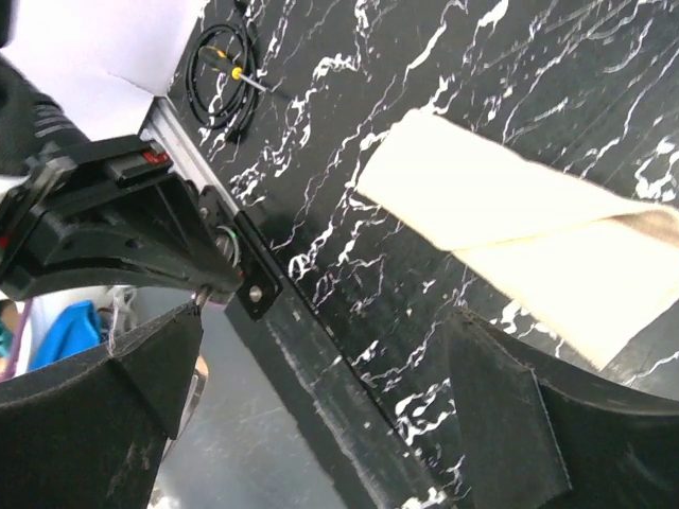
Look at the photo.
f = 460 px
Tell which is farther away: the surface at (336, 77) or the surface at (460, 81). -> The surface at (336, 77).
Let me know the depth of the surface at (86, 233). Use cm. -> Approximately 20.3 cm.
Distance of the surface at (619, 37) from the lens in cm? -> Approximately 33.3 cm.
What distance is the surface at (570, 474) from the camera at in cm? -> Approximately 6.7 cm.
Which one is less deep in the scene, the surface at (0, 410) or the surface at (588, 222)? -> The surface at (0, 410).
